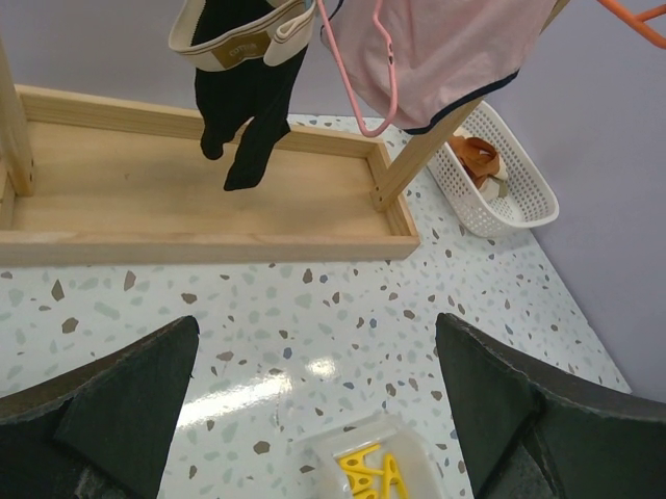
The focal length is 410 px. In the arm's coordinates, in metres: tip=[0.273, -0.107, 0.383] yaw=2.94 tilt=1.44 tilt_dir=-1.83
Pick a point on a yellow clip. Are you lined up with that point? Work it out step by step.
Yellow clip: pixel (391, 473)
Where the gripper would land if it went straight down: (195, 451)
Error right in the picture ≈ 0.236 m
Error up in the picture ≈ -0.014 m
Picture right, in the arm's axes = (cos(yaw), sin(yaw)) = (cos(2.94), sin(2.94)) = (-0.980, 0.200)
Picture up, in the arm's axes = (-sin(yaw), cos(yaw)) = (-0.200, -0.980)
Move = error right × picture right + error up × picture up = 0.236 × (-0.980, 0.200) + (-0.014) × (-0.200, -0.980) = (-0.228, 0.061) m
Goal = tip + move = (0.273, -0.107) + (-0.228, 0.061) = (0.045, -0.046) m
Length of the move = √((-0.228)² + 0.061²) = 0.236 m
Lined up (within 0.02 m)? 0.236 ≥ 0.02, so no
